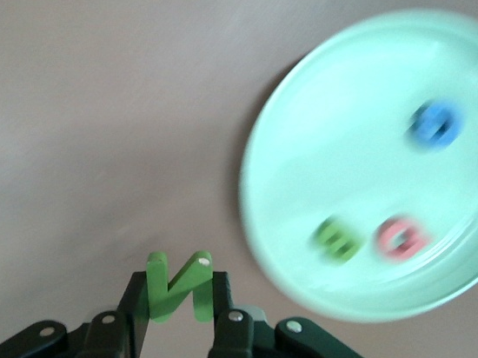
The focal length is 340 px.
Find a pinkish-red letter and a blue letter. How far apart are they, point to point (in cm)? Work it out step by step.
Pinkish-red letter: at (401, 238), depth ≈ 24.0 cm
Blue letter: at (434, 124), depth ≈ 22.5 cm
Difference across the image ≈ 8.1 cm
Depth difference = 24.0 − 22.5 = 1.5 cm
Total distance = √(difference across the image² + depth difference²) = √(8.1² + 1.5²) = 8.2 cm
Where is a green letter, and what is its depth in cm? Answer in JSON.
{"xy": [336, 239], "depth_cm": 23.6}
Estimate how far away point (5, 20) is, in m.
0.206
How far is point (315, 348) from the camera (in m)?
0.097
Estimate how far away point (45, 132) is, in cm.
22.1
